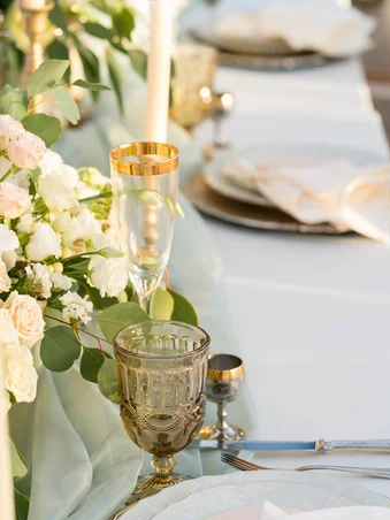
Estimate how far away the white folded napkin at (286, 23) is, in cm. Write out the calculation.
Endpoints: (215, 28), (374, 28)
Physical size ≈ 35.6 cm
Size in the image = 374 - 215 = 159 px
Focal length ≈ 1790 px
Distance from the camera = focal length · physical size / size in the image = 1790 · 35.6 / 159 = 400.8 cm
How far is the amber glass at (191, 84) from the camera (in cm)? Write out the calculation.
Endpoints: (197, 44), (183, 127)
Physical size ≈ 14.3 cm
Size in the image = √((197 - 183)² + (127 - 44)²) = 84 px
Distance from the camera = focal length · physical size / size in the image = 1790 · 14.3 / 84 = 304.7 cm
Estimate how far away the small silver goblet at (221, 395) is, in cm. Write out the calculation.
Endpoints: (230, 354), (220, 442)
Physical size ≈ 9.6 cm
Size in the image = √((230 - 220)² + (442 - 354)²) = 89 px
Distance from the camera = focal length · physical size / size in the image = 1790 · 9.6 / 89 = 193.1 cm
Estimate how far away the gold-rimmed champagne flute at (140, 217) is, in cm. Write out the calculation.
Endpoints: (146, 141), (146, 312)
Physical size ≈ 17.8 cm
Size in the image = 312 - 141 = 171 px
Distance from the camera = focal length · physical size / size in the image = 1790 · 17.8 / 171 = 186.3 cm
